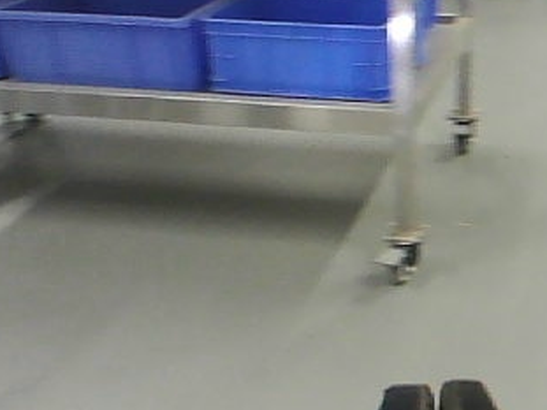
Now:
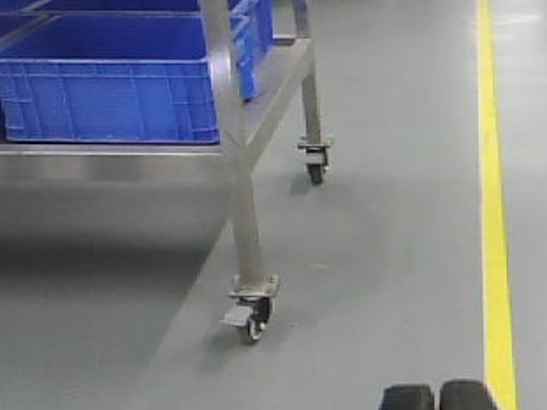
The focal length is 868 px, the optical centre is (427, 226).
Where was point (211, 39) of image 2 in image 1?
[395, 8]
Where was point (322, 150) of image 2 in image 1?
[471, 122]
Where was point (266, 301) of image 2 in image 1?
[417, 247]
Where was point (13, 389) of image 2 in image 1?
[201, 302]
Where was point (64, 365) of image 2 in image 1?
[243, 286]
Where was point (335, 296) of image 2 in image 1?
[477, 251]
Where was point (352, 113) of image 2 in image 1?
[499, 93]
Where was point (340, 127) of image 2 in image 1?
[487, 105]
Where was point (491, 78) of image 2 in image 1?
out of view
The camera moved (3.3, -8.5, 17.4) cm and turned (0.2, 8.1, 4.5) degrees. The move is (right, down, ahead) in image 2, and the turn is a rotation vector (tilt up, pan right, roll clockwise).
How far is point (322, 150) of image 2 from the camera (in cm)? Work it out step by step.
Same point in image 1: (471, 122)
Lens distortion: small
Corrected for the turn = (471, 122) rotated by (-0.2, -8.1, -4.5) degrees = (340, 126)
Disparity in y = 126 - 150 = -24 px
Pixels from centre = 126 - 226 = -100 px
Depth = (focal length × move down - pixels from centre × move ahead) / disparity = (868 × (-8.5) - (-100) × 17.4) / (-24) = (-7378 - (-1740)) / (-24) = -5638 / (-24) = 234.9 cm
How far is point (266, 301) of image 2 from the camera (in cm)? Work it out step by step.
Same point in image 1: (417, 247)
Lens distortion: small
Corrected for the turn = (417, 247) rotated by (-0.2, -8.1, -4.5) degrees = (295, 256)
Disparity in y = 256 - 301 = -45 px
Pixels from centre = 256 - 226 = 30 px
Depth = (focal length × move down - pixels from centre × move ahead) / disparity = (868 × (-8.5) - 30 × 17.4) / (-45) = (-7378 - 522) / (-45) = -7900 / (-45) = 175.6 cm
